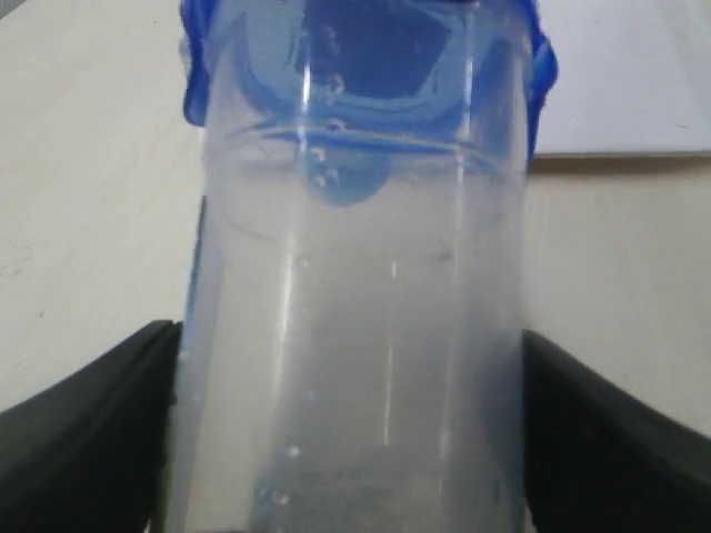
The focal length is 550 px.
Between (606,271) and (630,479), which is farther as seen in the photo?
(606,271)

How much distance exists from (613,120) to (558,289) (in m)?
0.101

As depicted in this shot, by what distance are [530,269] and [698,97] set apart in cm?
12.9

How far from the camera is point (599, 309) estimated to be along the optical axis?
0.185 meters

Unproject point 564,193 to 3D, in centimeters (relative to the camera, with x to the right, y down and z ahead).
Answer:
(8.6, -2.0, 22.4)

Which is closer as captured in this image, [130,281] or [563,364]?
[563,364]

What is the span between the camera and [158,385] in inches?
3.84

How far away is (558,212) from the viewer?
217 mm

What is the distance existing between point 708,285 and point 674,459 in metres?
0.142

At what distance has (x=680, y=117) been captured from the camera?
0.243 metres

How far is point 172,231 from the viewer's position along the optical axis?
0.246 m

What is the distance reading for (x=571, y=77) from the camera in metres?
0.276

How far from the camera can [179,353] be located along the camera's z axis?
0.350 ft

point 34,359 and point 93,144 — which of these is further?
point 93,144

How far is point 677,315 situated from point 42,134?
330 millimetres

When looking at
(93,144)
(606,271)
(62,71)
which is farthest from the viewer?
(62,71)

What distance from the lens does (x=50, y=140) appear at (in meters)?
0.315

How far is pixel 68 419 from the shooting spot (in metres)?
0.073

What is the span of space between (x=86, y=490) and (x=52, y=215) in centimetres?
22.8

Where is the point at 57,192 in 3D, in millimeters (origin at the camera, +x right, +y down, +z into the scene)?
(-150, -25, 280)

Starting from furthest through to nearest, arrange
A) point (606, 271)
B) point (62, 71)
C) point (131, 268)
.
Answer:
point (62, 71), point (131, 268), point (606, 271)

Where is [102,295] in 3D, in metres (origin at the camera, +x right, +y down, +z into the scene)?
(-0.102, 0.022, 0.225)

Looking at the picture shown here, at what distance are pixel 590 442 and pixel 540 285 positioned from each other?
0.120m
